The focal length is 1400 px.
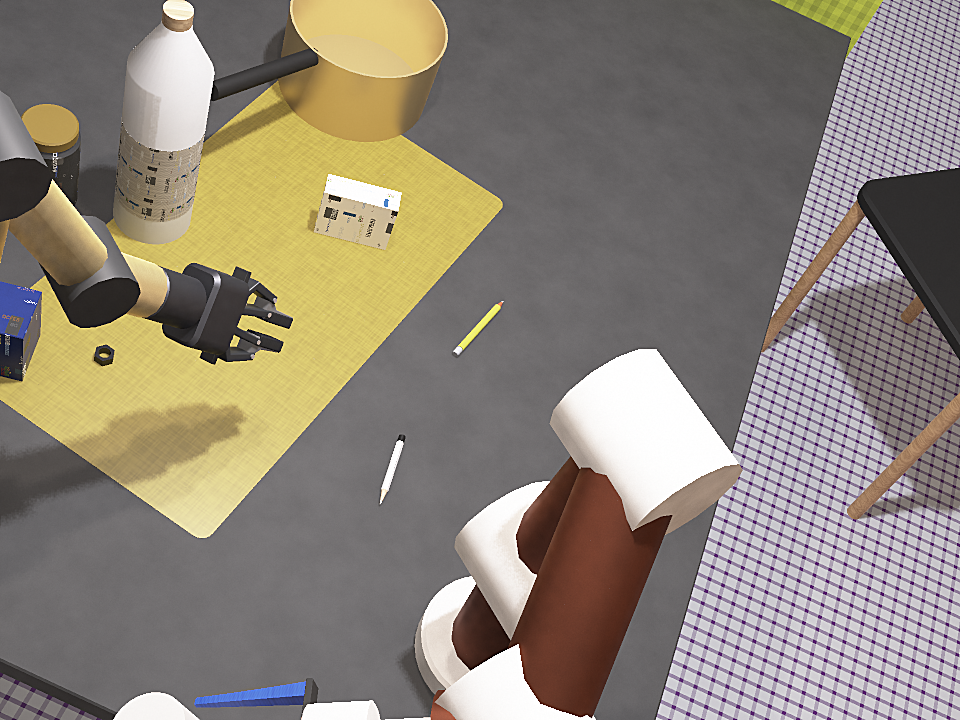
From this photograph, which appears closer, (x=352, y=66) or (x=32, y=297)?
(x=32, y=297)

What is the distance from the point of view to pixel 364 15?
185.0 centimetres

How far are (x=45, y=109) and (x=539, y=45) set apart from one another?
748mm

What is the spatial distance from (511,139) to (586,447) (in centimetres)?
82.9

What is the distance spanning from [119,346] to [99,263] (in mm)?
389

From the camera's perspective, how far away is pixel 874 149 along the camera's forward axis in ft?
10.49

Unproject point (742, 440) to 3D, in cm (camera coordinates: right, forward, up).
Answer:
(48.8, 259.5, -14.9)

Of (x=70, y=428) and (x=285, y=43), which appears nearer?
(x=70, y=428)

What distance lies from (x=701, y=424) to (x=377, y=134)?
2.657 ft

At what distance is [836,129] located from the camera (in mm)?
3202

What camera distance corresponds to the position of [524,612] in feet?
3.64

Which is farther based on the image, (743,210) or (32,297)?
(743,210)

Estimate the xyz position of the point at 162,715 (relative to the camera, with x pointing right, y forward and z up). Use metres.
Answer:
(-0.254, 1.120, -0.285)

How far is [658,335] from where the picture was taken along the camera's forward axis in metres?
1.72

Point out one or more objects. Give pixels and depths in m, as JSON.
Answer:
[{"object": "box", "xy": [357, 212], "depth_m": 1.631}, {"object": "pot", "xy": [359, 48], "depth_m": 1.866}]

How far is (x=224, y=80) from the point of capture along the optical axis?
1571 mm

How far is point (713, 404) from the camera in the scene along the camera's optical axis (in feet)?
5.51

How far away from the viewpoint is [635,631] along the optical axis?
57.89 inches
